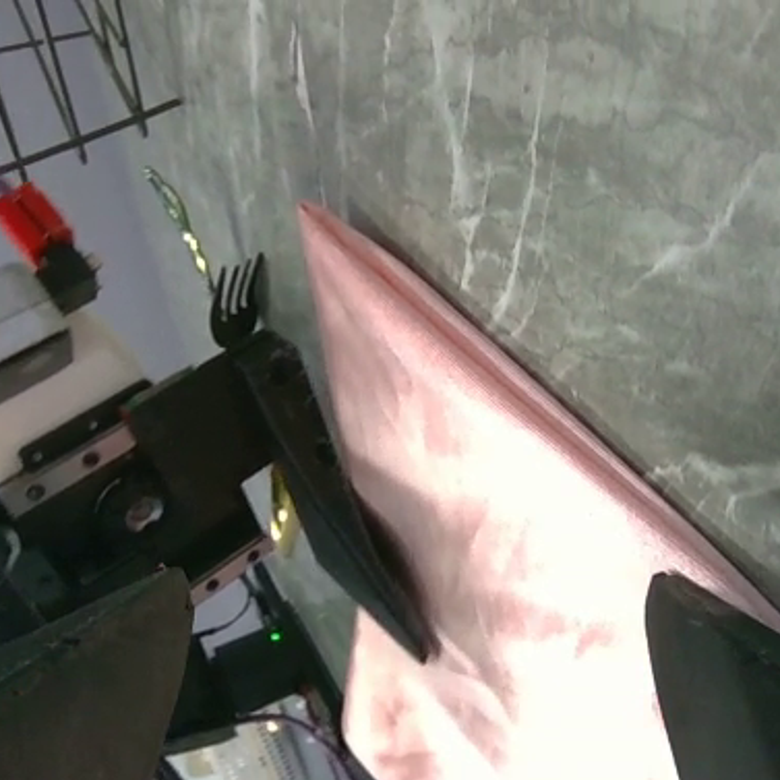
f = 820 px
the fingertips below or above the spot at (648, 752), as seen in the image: above
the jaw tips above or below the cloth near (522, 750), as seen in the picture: above
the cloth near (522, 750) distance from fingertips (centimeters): 12
